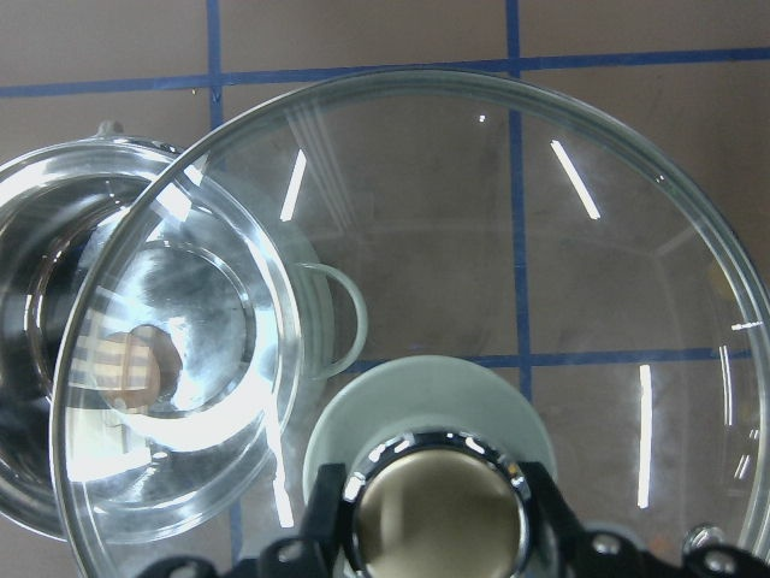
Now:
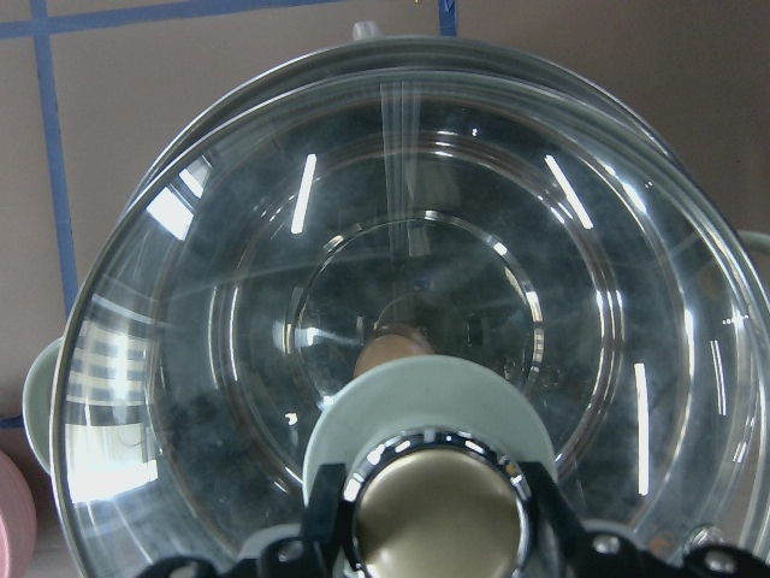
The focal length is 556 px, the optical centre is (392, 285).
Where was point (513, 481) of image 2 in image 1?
moved
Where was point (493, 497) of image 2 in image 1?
moved
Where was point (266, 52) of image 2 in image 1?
[89, 123]
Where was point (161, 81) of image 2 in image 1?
[14, 140]
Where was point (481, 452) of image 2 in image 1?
moved
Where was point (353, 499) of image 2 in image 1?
moved
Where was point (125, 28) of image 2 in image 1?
out of view
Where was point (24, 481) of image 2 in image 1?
out of view
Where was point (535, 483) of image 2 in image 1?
on the gripper
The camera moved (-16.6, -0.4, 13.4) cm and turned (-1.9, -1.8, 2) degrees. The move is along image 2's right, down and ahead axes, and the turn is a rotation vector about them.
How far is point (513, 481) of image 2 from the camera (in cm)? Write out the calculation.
Match in image 1: it moved, so can't triangulate
Estimated depth ≈ 13.2 cm
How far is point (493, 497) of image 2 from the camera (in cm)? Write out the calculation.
Match in image 1: it moved, so can't triangulate
Estimated depth ≈ 13.0 cm
